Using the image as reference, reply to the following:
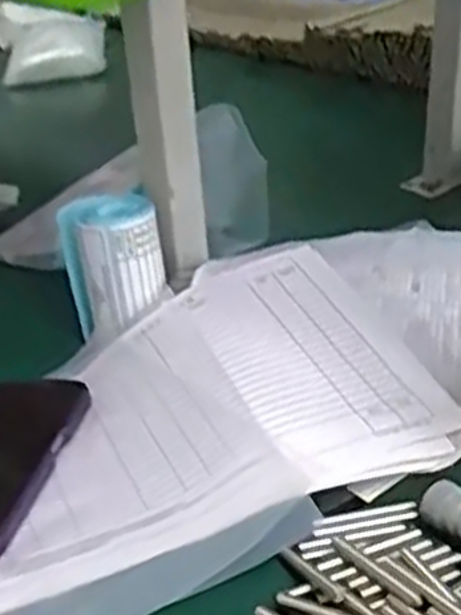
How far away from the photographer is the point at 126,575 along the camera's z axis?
0.48 m

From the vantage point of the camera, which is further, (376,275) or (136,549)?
(376,275)

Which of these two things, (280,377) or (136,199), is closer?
(280,377)

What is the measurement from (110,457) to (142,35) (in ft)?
0.89

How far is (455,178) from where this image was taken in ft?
3.03

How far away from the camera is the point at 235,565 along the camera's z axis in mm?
471

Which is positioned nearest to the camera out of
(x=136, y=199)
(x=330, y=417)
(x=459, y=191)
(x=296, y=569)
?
(x=296, y=569)

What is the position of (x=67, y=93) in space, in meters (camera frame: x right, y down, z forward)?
(-0.221, -0.285, 1.392)

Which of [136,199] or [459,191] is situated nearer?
[136,199]

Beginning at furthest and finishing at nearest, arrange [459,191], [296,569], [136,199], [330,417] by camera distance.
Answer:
[459,191] → [136,199] → [330,417] → [296,569]

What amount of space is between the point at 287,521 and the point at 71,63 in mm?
998

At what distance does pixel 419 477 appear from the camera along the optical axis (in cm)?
53.1

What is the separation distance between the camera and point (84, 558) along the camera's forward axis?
50.0 centimetres

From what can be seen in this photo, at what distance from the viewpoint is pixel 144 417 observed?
0.60 metres

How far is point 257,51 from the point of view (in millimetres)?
1425

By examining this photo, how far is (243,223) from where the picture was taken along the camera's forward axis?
0.81 meters

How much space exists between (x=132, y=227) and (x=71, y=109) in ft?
2.60

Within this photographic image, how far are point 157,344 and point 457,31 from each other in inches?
16.40

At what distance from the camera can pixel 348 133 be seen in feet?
4.03

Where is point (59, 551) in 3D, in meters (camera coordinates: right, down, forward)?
(-0.092, 0.131, 0.509)

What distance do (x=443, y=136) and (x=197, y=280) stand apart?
34.6cm

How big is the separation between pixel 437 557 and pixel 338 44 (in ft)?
3.10

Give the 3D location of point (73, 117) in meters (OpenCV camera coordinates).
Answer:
(-0.216, -0.257, 1.415)
